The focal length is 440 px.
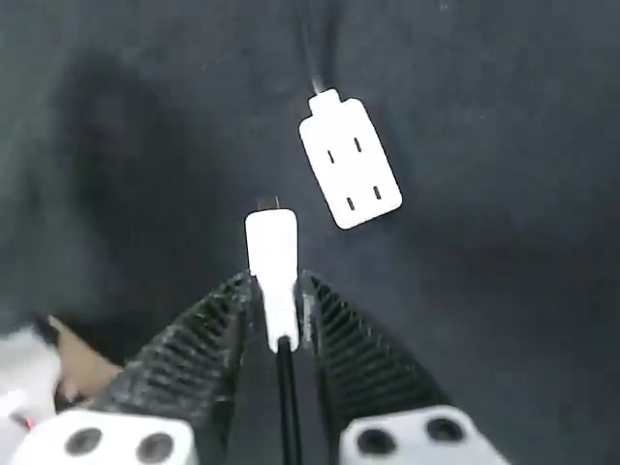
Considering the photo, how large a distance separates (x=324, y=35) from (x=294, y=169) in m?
0.061

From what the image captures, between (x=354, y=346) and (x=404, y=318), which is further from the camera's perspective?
(x=404, y=318)

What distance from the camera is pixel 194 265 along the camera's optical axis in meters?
0.224

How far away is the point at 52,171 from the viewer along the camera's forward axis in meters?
0.223

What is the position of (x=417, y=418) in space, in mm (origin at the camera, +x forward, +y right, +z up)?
(78, 20, -34)

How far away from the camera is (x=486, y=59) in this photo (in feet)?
0.630

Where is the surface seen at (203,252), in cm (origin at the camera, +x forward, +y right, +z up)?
(22.2, -5.1, -1.3)

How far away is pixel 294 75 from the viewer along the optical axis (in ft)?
0.663

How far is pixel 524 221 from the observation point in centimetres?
20.2

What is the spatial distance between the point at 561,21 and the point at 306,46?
0.109 m

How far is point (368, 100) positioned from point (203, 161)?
0.083 m

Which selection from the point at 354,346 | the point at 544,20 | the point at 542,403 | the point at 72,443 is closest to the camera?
the point at 72,443

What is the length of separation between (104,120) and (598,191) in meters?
0.232

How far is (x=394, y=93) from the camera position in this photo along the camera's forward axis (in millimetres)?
198

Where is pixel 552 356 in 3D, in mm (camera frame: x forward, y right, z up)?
(211, 119, -62)

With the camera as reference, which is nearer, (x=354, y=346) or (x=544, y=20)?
(x=354, y=346)

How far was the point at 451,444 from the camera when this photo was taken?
75 mm

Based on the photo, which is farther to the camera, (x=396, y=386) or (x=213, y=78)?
(x=213, y=78)

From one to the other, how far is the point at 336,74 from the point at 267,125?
3.9cm

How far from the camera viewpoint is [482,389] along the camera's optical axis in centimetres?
21.8

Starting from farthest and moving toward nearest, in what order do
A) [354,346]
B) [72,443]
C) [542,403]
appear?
[542,403] > [354,346] > [72,443]

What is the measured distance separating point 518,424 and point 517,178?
0.122m

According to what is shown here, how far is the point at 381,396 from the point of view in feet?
0.281
